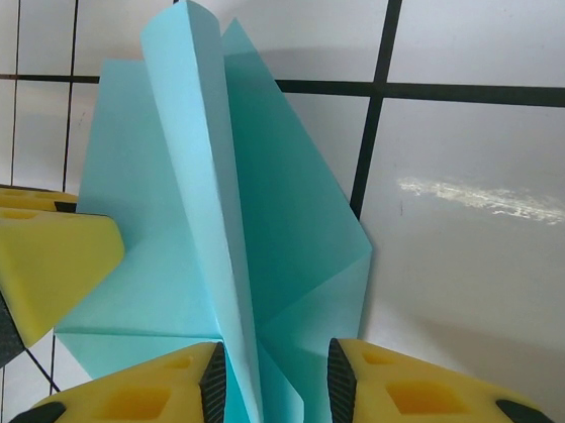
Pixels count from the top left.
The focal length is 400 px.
Give the depth of the point at column 71, row 268 relative to the camera. Round it. Tell me briefly.
Answer: 11 cm or so.
What's the depth to the point at column 463, row 208? Round it. Tell me briefly.
Answer: Depth: 10 cm.
i need the depth for the point at column 352, row 131
Round it. Tell me briefly.
Answer: I'd estimate 11 cm.
